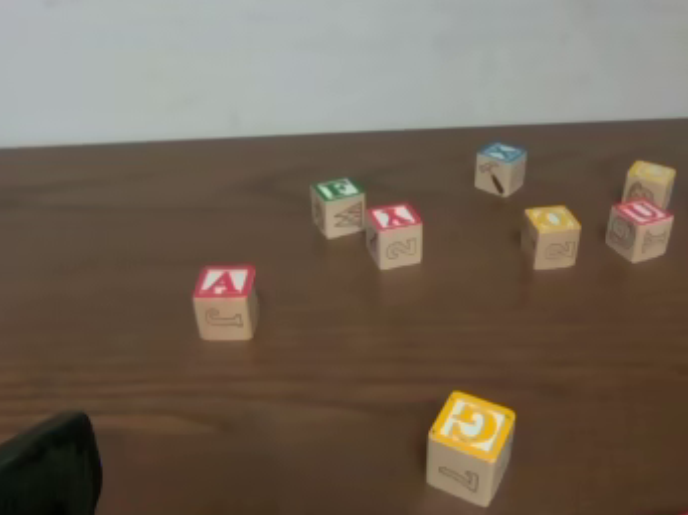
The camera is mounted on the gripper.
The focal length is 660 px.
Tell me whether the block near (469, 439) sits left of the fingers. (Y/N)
N
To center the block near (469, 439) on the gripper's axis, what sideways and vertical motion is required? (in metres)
0.026 metres right, 0.130 metres down
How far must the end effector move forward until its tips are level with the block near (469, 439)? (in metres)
0.133 metres
